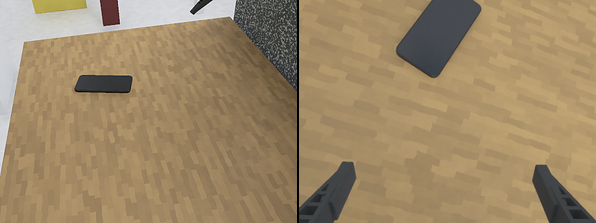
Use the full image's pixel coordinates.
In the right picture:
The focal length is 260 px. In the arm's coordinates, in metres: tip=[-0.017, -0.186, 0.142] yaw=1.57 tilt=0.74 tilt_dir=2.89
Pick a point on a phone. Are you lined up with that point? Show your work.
Phone: at (438, 34)
Going straight down, the gripper lands at: (411, 171)
Offset right in the picture: about 0.031 m
Offset up in the picture: about 0.202 m
Picture right, in the arm's axes = (cos(yaw), sin(yaw)) = (cos(1.57), sin(1.57)) = (0.001, 1.000)
Picture up, in the arm's axes = (-sin(yaw), cos(yaw)) = (-1.000, 0.001)
Move = offset right * picture right + offset up * picture up = 0.031 * (0.001, 1.000) + 0.202 * (-1.000, 0.001) = (-0.202, 0.031) m
New position = tip + move = (-0.017, -0.186) + (-0.202, 0.031) = (-0.219, -0.155) m
Length of the move = sqrt((-0.202)^2 + 0.031^2) = 0.204 m
Lined up (within 0.02 m)? 0.204 >= 0.02, so no
